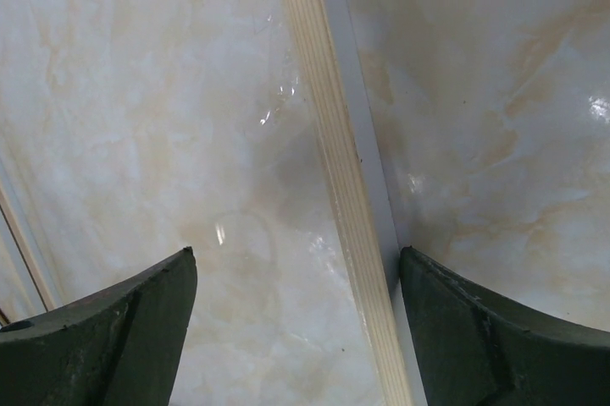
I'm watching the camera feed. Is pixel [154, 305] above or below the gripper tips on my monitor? Pixel [154, 305] appears below the gripper tips in the 2D image.
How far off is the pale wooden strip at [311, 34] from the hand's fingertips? I'd put it at 0.087 m.
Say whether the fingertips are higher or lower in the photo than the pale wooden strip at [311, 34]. In the photo, the fingertips appear lower than the pale wooden strip at [311, 34].
